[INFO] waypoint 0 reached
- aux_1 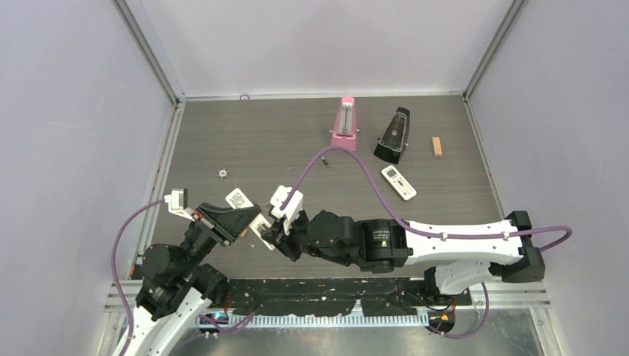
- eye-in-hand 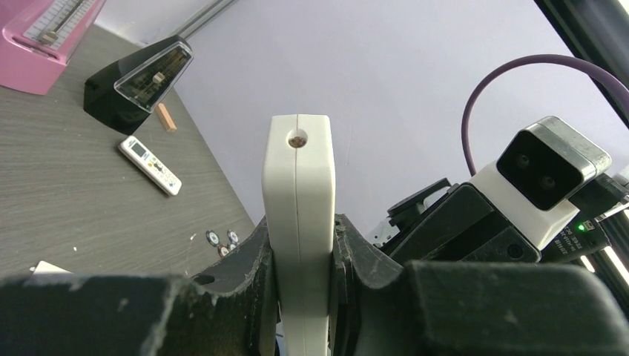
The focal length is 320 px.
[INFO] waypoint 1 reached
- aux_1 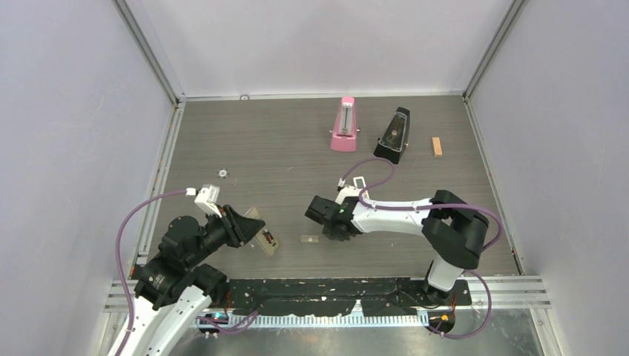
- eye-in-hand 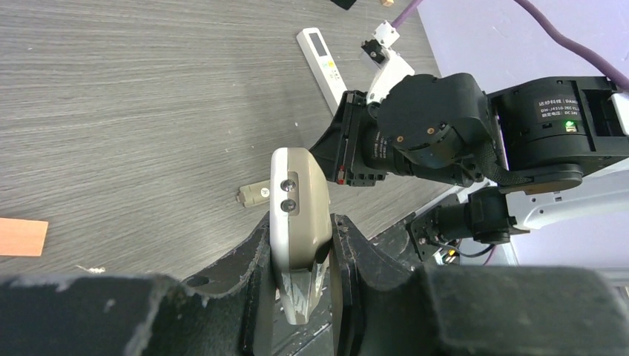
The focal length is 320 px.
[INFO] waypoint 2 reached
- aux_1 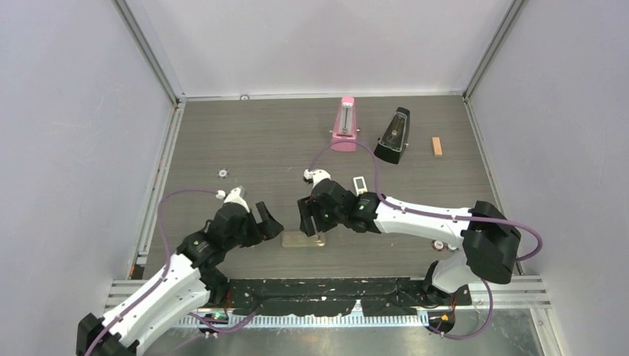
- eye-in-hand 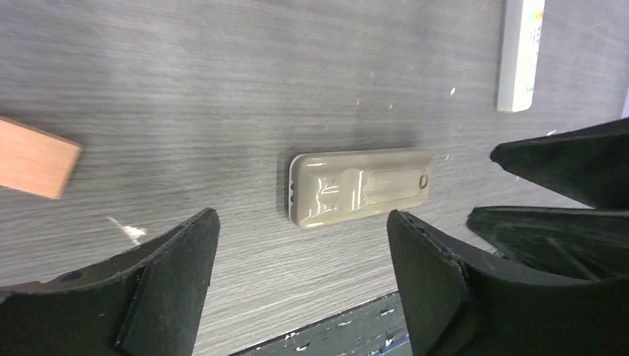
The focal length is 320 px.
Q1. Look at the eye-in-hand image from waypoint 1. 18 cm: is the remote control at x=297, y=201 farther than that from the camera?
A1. No.

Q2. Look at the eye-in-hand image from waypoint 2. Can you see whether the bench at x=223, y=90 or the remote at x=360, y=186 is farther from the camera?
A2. The remote is deeper.

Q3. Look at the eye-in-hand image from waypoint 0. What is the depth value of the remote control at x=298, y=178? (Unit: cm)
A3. Its depth is about 8.3 cm.

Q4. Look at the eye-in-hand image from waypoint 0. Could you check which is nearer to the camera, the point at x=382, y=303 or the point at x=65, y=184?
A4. Closer: the point at x=382, y=303

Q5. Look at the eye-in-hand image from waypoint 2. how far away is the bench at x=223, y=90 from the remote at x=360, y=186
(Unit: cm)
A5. Straight line: 10.9 cm.

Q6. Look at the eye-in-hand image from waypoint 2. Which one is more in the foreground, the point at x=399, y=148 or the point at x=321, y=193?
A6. Closer: the point at x=321, y=193

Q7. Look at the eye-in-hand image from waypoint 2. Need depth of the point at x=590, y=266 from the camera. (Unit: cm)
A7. About 14.5 cm from the camera.

